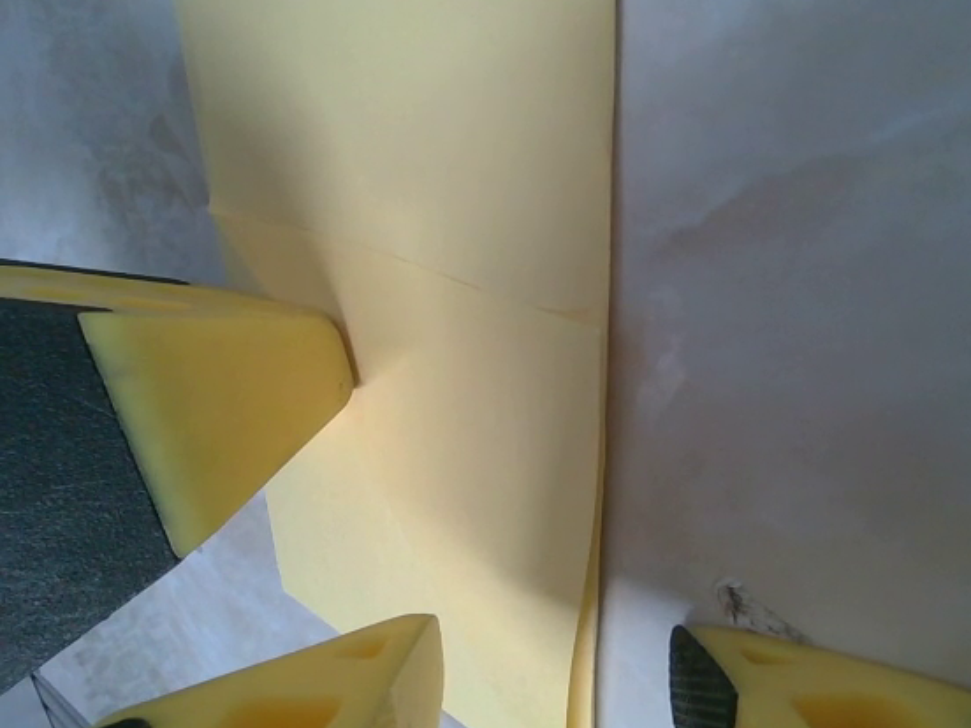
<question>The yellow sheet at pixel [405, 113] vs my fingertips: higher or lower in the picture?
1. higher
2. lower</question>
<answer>1.</answer>
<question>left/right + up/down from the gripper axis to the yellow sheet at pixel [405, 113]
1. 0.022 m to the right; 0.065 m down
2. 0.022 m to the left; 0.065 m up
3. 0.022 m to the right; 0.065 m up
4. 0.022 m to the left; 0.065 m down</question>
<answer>2.</answer>
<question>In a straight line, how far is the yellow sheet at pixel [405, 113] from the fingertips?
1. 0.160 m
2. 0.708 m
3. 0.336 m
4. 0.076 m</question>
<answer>4.</answer>
